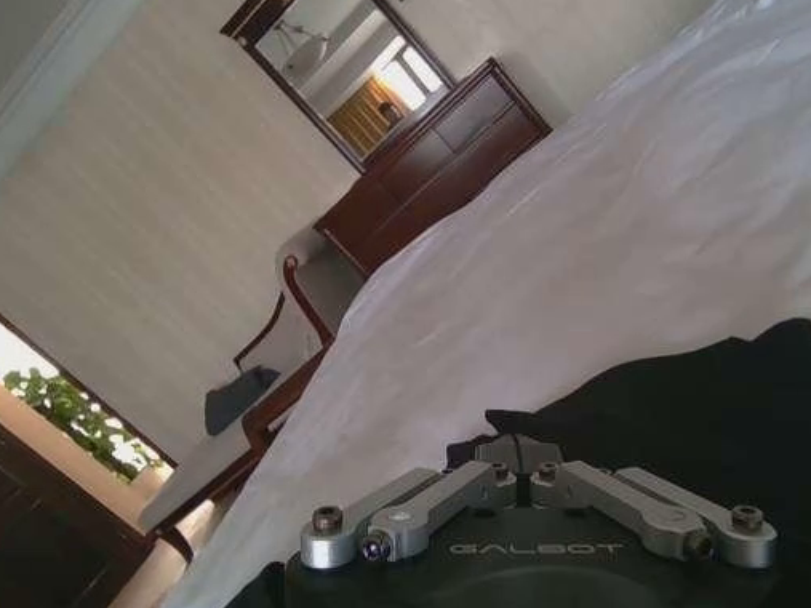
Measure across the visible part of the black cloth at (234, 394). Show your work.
True size ~ 45.5 cm
Edge pixels: (204, 419), (268, 368)
Size in the image = sqrt((268 - 204)**2 + (419 - 368)**2) = 82 px
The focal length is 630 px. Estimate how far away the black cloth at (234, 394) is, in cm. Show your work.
Distance = focal length * true size / size in the image = 630 * 45.5 / 82 = 349.6 cm
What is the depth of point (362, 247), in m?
3.060
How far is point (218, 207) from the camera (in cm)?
349.8
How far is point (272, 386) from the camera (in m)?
3.543
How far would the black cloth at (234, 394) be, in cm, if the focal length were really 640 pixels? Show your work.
Distance = focal length * true size / size in the image = 640 * 45.5 / 82 = 355.1 cm
